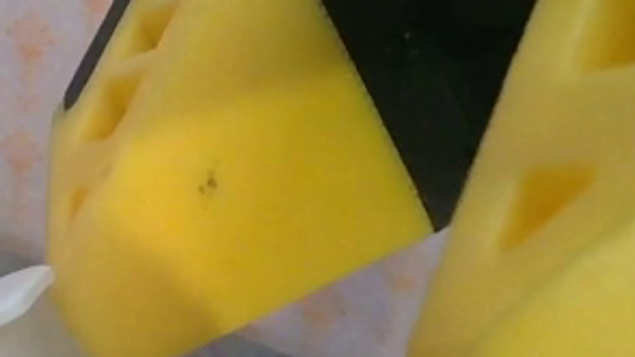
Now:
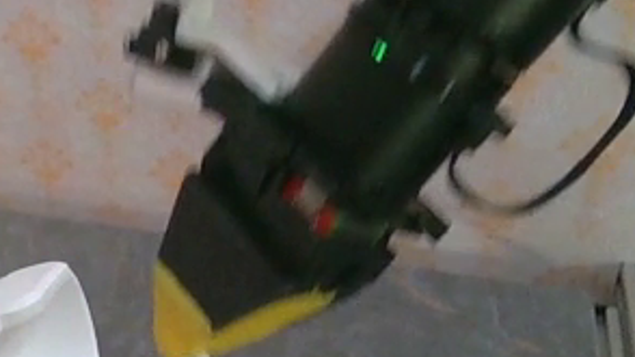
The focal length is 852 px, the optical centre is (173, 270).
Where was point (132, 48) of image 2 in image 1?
moved
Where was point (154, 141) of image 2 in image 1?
hidden
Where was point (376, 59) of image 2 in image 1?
moved
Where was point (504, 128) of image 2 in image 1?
moved
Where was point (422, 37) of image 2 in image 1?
moved
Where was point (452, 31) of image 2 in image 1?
moved
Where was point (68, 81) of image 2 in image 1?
hidden
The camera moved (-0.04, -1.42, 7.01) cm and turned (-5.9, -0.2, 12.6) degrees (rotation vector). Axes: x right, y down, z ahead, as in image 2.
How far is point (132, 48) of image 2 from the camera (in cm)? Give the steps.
Same point in image 1: it moved, so can't triangulate
Depth by eye ≈ 32.5 cm
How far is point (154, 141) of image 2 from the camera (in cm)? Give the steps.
Same point in image 1: hidden, so can't triangulate
Depth by eye ≈ 80.0 cm
